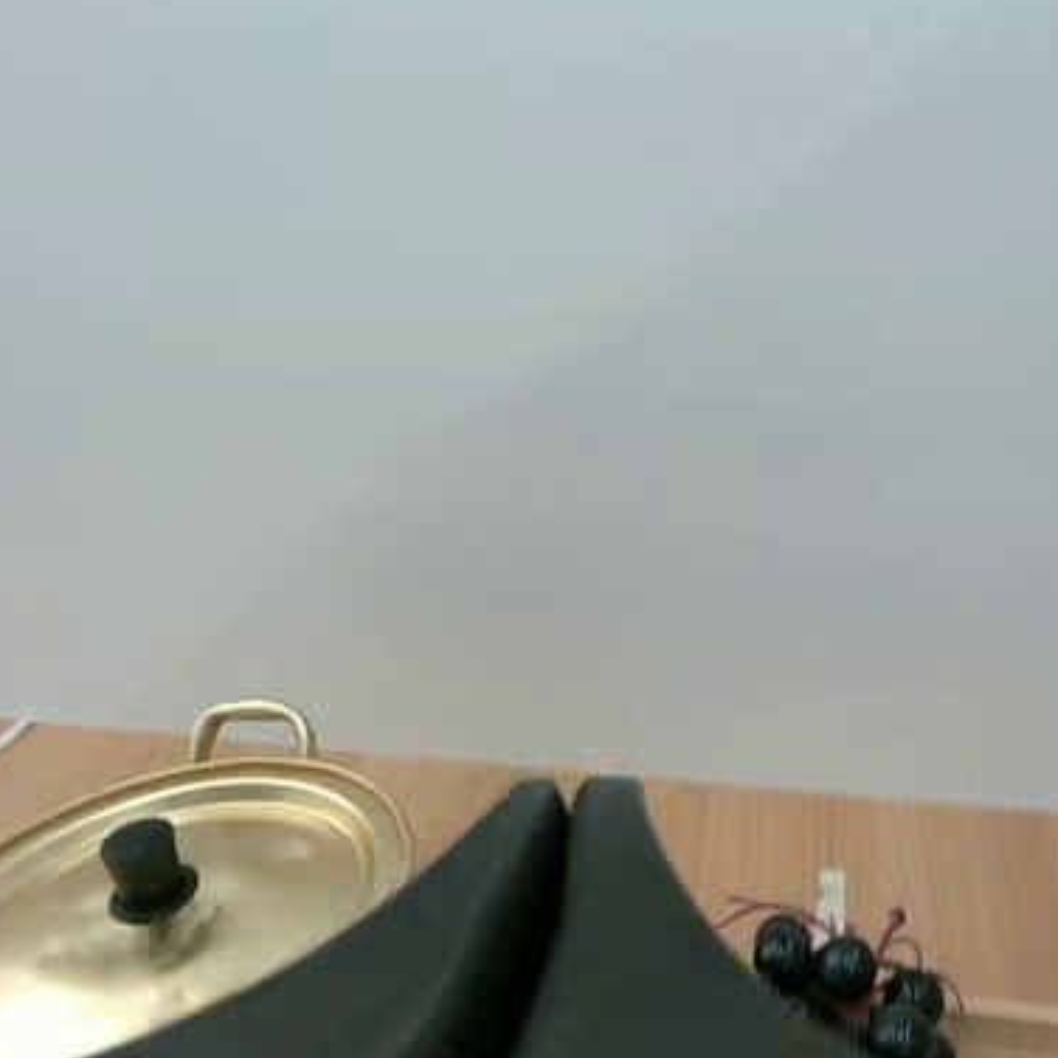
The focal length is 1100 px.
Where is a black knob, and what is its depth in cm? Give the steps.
Pixel: (147, 873)
Endpoints: (119, 827), (166, 917)
Size in the image = sqrt((166 - 119)**2 + (917 - 827)**2) = 102 px
Real size ~ 3.3 cm
Distance from the camera = focal length * real size / size in the image = 1100 * 3.3 / 102 = 35.6 cm
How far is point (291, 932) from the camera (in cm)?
35.1
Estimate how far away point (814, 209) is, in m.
0.433
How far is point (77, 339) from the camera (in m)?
0.502
